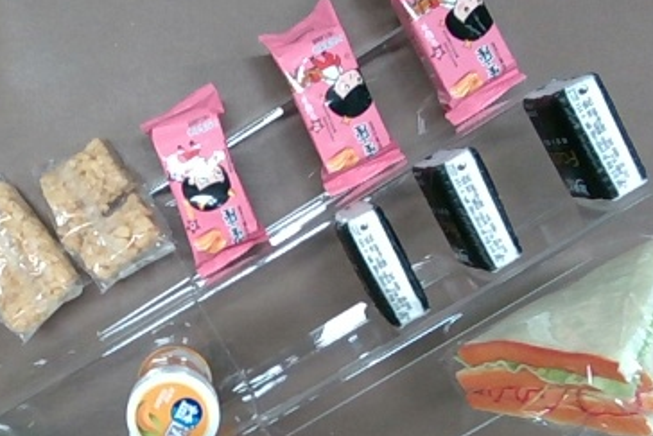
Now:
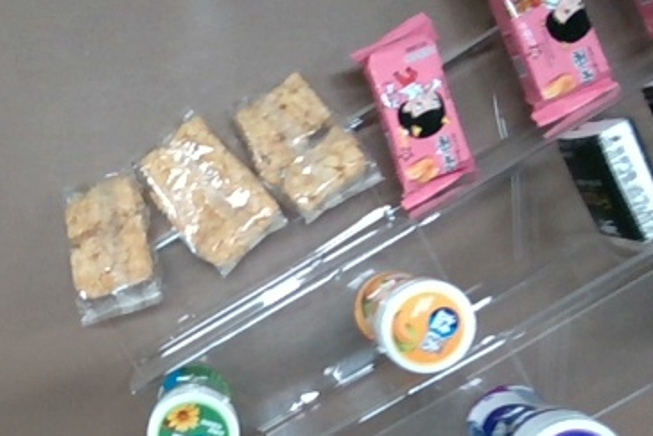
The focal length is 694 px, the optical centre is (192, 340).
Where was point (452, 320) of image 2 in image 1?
[195, 410]
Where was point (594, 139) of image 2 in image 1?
[346, 226]
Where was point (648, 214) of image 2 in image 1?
[400, 301]
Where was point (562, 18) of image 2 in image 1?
[342, 94]
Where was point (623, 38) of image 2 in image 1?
[419, 106]
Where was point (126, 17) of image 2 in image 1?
out of view
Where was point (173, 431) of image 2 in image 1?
out of view
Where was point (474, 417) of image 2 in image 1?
out of view
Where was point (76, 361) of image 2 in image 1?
out of view
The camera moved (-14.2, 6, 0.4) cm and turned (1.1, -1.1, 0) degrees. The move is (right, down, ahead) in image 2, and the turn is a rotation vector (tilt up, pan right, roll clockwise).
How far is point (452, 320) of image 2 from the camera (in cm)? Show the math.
Same point in image 1: (195, 410)
Lens distortion: small
Without the rotation = (195, 410) rotated by (-1.1, 1.1, 0) degrees = (208, 424)
Disparity in x = 208 - 452 = -244 px
Pixels from centre = 208 - 192 = 16 px
Depth = (focal length · move right - pixels from centre · move ahead) / disparity = (694 · (-14.2) - 16 · 0.4) / (-244) = (-9854.8 - 6.4) / (-244) = -9861.2 / (-244) = 40.4 cm
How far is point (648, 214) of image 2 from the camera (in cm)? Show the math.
Same point in image 1: (400, 301)
Lens distortion: small
Without the rotation = (400, 301) rotated by (-1.1, 1.1, 0) degrees = (414, 314)
Disparity in x = 414 - 648 = -234 px
Pixels from centre = 414 - 192 = 222 px
Depth = (focal length · move right - pixels from centre · move ahead) / disparity = (694 · (-14.2) - 222 · 0.4) / (-234) = (-9854.8 - 88.8) / (-234) = -9943.6 / (-234) = 42.5 cm
